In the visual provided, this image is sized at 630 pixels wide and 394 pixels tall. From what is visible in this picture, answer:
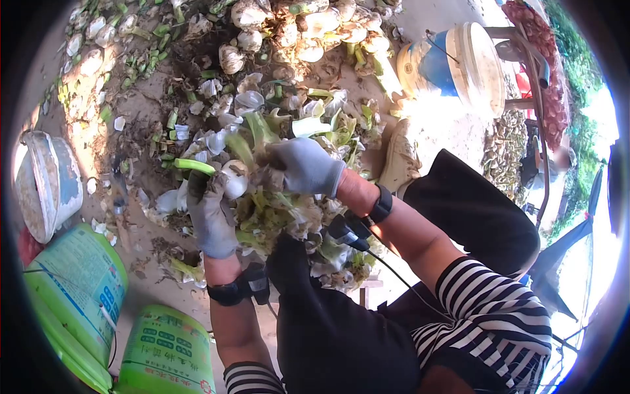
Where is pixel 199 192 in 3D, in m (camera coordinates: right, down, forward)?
(-0.159, 0.003, 0.239)

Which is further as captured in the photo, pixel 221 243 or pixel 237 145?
pixel 237 145

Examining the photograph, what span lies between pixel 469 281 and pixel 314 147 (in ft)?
0.896

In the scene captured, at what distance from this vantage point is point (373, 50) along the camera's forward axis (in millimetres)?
351

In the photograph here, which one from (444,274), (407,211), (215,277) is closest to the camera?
(444,274)

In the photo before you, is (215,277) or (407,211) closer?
(215,277)

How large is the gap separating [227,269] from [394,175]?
1.400ft

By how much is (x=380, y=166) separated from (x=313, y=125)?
0.263m

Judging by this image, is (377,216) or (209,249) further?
(377,216)

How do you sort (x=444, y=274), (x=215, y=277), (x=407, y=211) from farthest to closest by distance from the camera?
1. (x=407, y=211)
2. (x=215, y=277)
3. (x=444, y=274)

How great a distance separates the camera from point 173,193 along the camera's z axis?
346mm

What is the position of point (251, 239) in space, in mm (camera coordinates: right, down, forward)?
(-124, 94, 359)

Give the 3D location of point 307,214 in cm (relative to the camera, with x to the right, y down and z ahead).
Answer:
(-1.8, 4.5, 37.3)

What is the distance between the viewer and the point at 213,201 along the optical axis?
0.229 metres

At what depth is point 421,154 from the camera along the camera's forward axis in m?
0.586

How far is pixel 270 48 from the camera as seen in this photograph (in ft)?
1.022

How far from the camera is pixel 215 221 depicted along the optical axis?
0.233m

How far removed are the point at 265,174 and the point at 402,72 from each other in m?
0.478

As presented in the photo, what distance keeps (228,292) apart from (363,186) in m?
0.247

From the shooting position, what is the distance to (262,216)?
329mm

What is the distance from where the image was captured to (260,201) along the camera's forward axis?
0.334 metres

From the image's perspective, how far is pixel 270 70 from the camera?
342 millimetres

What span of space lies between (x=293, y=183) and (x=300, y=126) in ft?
0.432
